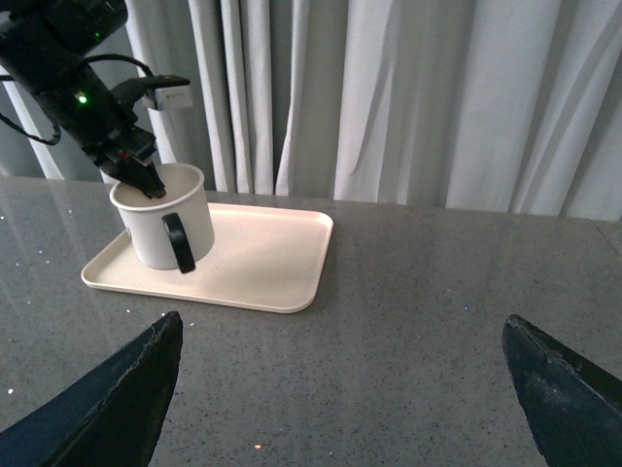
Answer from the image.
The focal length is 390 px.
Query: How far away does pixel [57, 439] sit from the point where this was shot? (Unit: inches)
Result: 2.3 in
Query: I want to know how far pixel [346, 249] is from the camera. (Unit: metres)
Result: 0.555 m
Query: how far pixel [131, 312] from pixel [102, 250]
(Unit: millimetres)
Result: 135 mm
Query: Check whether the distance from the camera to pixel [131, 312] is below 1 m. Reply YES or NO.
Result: YES
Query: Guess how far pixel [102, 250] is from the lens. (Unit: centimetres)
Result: 53.3 cm
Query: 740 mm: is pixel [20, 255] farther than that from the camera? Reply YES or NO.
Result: NO
